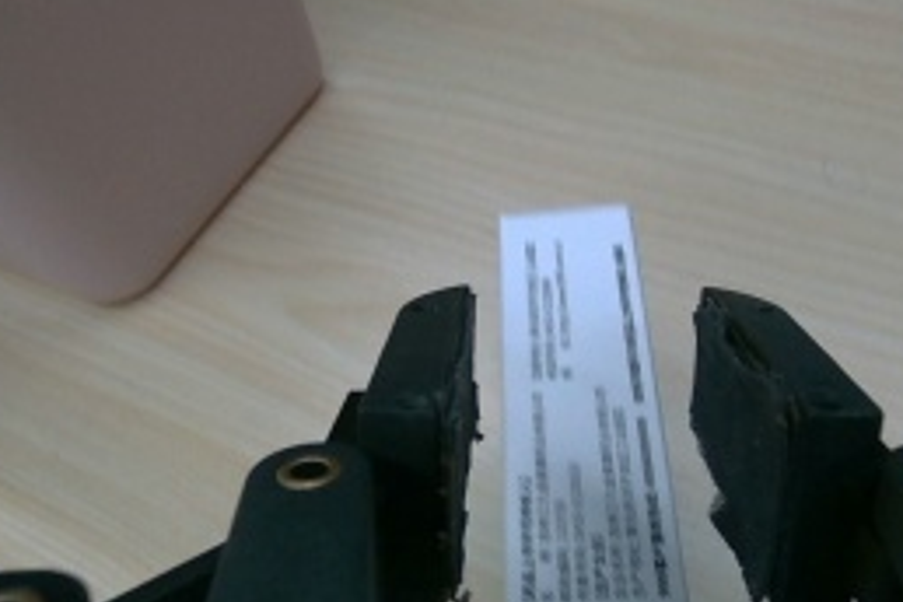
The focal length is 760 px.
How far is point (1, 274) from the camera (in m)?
0.29
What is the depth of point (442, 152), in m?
0.31
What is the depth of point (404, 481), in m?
0.08
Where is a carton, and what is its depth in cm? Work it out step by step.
Pixel: (593, 460)
Edge pixels: (505, 467), (666, 463)
Span in pixels = √((666 − 505)² + (467 − 463)²) = 161 px
Actual span ≈ 2.7 cm
Distance from the camera = focal length × actual span ÷ span in pixels = 760 × 2.7 ÷ 161 = 12.7 cm
